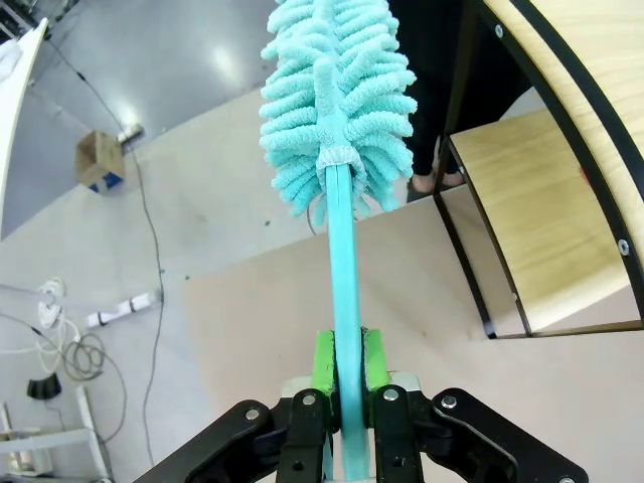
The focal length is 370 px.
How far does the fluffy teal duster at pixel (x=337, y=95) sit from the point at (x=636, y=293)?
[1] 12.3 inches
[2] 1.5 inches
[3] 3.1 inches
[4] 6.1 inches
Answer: 4
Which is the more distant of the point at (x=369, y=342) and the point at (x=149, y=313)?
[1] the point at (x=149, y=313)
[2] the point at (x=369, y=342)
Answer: 1
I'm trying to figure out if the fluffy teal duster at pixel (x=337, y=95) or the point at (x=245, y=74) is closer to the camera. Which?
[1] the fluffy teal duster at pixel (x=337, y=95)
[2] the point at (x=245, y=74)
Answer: 1
